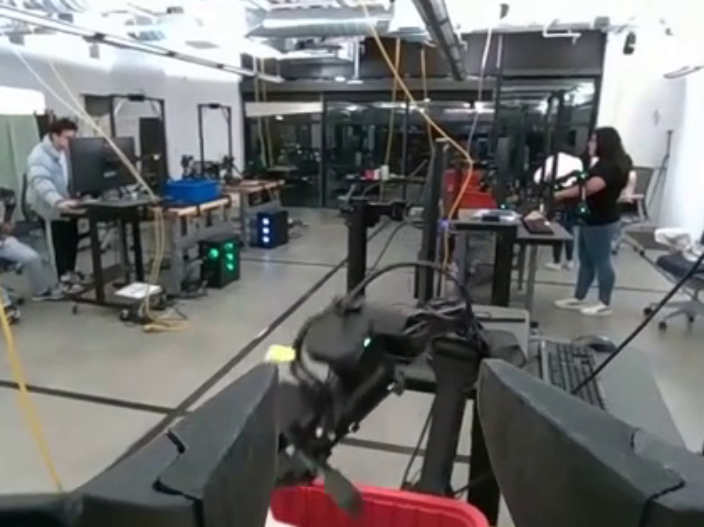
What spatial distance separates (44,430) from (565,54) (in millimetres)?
5426

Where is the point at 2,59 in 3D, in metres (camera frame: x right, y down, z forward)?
(-3.550, -2.069, 5.392)

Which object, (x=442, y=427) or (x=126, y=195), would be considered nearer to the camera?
(x=442, y=427)

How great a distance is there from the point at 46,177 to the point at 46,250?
26.89 inches

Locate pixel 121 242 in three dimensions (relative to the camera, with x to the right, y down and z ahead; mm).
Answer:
(-2069, -186, 4787)

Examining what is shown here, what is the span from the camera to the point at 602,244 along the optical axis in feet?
13.855

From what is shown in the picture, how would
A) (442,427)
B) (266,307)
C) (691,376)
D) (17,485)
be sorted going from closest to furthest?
(442,427) → (17,485) → (691,376) → (266,307)

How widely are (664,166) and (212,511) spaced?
6.222m

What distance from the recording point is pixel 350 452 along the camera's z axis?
265.1 centimetres

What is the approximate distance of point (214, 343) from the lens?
3911 millimetres

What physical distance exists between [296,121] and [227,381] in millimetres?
3596

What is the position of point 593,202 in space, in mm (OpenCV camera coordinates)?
(1785, -451, 4121)

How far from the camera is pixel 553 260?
18.395ft

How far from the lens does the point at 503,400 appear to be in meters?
0.094

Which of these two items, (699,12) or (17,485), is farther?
(699,12)

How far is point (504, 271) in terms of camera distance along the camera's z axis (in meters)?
3.598

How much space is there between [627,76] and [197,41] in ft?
14.192

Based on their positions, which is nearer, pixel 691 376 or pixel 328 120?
pixel 691 376

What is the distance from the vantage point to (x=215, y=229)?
18.814ft

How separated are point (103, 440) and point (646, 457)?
9.999 feet

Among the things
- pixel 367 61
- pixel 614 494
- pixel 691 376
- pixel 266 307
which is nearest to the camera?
pixel 614 494

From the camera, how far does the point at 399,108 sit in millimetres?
5803

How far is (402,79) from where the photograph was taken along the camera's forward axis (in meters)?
5.681
